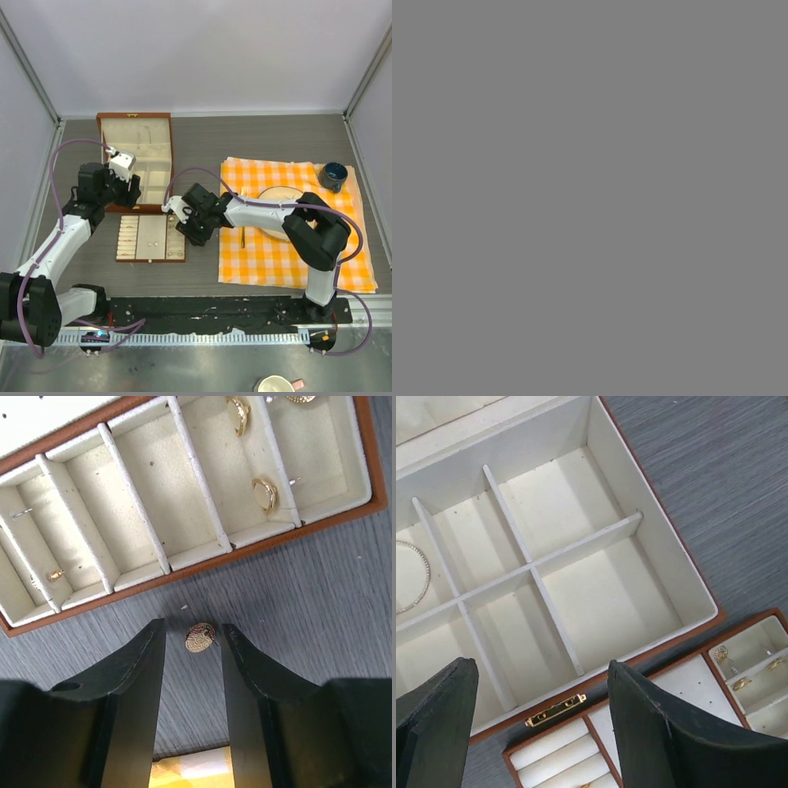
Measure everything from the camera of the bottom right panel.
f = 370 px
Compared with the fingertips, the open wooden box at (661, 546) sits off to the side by 7.8 cm right.
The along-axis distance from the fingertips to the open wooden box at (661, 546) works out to 11.1 cm.
